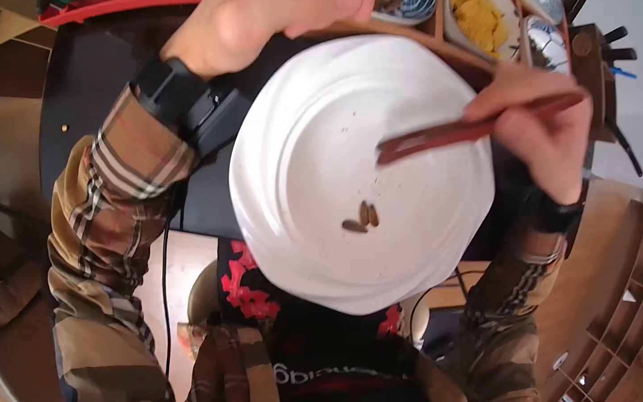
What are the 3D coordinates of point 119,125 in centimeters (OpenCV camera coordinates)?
(-12.6, -4.7, 13.3)

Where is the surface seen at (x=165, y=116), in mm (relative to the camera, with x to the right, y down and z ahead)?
(-95, -51, 142)

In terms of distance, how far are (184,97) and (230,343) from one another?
10.54 inches

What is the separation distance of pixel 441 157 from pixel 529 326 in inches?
10.22

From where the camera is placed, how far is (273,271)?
0.199m

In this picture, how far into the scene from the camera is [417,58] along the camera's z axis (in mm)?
177

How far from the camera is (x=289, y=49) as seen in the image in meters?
0.159

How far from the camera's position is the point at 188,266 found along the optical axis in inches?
38.86

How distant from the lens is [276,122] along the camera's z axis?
0.174 meters

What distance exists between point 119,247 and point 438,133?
23.8 centimetres

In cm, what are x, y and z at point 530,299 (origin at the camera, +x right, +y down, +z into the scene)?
(24.5, 11.4, 23.5)

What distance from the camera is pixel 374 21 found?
0.546ft

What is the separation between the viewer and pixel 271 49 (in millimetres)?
158

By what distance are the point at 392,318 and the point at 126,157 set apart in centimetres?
43.7

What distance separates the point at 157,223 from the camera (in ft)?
0.621

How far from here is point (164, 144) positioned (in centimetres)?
15.0
